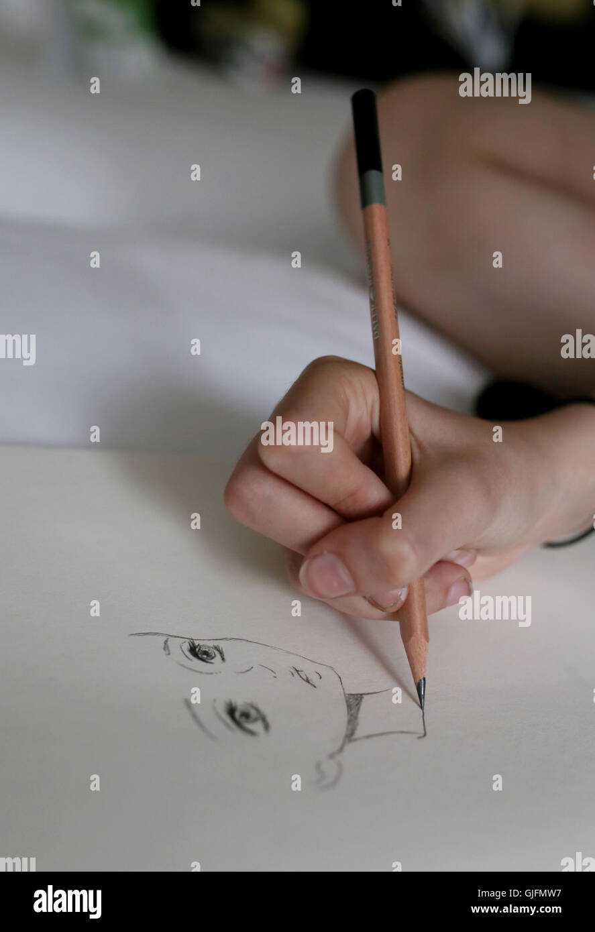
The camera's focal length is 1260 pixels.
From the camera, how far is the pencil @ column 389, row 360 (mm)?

The range from the camera to the pencil @ column 389, row 360 is 331 millimetres.

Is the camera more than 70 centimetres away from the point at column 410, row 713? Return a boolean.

false

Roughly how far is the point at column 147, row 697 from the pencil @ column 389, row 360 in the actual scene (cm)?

The distance of the point at column 147, row 697 from the pencil @ column 389, row 360 is about 10.7 centimetres.

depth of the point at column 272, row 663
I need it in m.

Seen from the camera, the point at column 272, row 663 lies at a depth of 0.326 metres.

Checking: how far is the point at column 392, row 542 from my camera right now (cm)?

The camera is separated from the point at column 392, row 542 by 30.8 centimetres.

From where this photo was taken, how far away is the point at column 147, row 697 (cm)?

The point at column 147, row 697 sits 30.9 centimetres from the camera.

